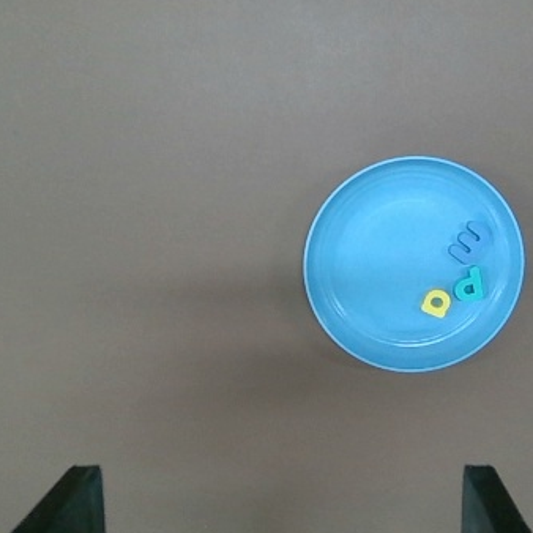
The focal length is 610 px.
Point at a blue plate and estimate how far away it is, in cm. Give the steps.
Location: (415, 229)
Edges: (305, 264), (524, 264)
Size in pixels = 524 - 305 = 219 px
Physical size ≈ 19.6 cm
Depth = focal length * physical size / size in pixels = 610 * 19.6 / 219 = 54.6 cm
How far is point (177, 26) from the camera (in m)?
0.536
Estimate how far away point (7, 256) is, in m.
0.571
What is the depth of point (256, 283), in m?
0.574
